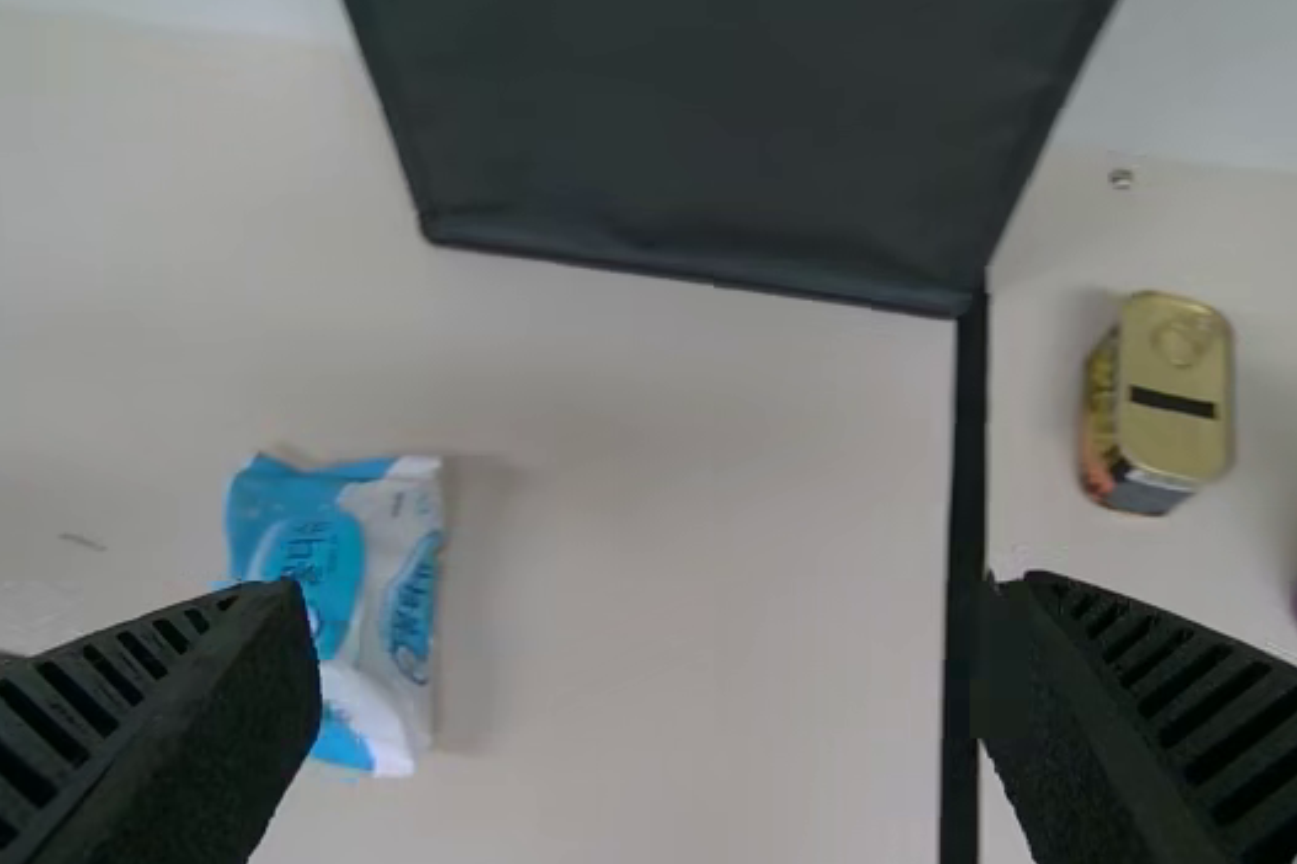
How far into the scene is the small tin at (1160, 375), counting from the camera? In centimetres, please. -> Close to 45.8 centimetres.
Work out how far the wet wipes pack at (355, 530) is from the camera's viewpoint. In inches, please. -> The depth is 15.5 inches.
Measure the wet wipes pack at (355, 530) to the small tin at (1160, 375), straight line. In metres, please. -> Just about 0.372 metres.
